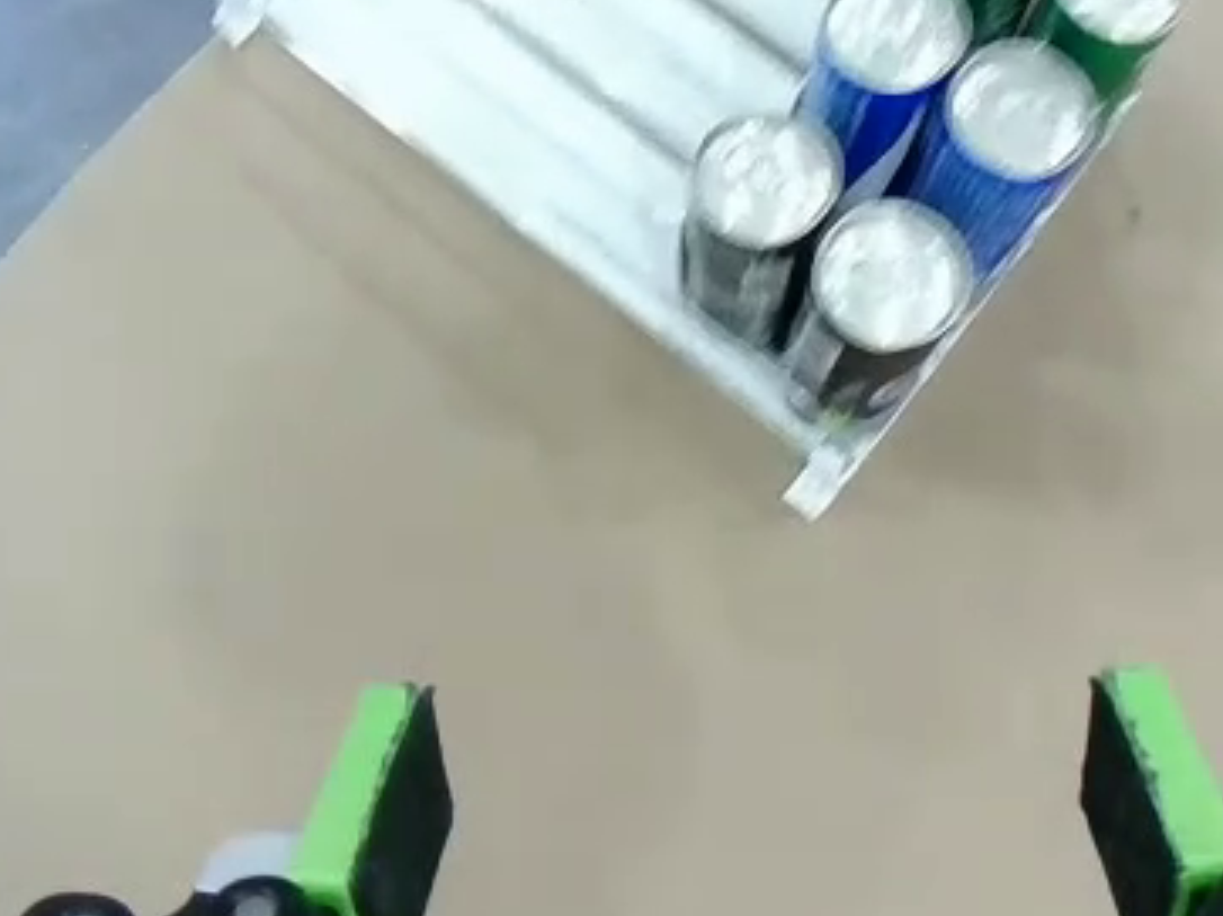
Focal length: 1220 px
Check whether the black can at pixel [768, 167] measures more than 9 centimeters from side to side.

no

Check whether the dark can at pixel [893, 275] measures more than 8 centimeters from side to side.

no

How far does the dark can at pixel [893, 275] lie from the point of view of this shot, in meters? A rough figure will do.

approx. 0.41 meters

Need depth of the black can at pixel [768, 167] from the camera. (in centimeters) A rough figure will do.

approx. 42 centimeters

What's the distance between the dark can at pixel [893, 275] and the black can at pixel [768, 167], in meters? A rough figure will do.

approx. 0.06 meters

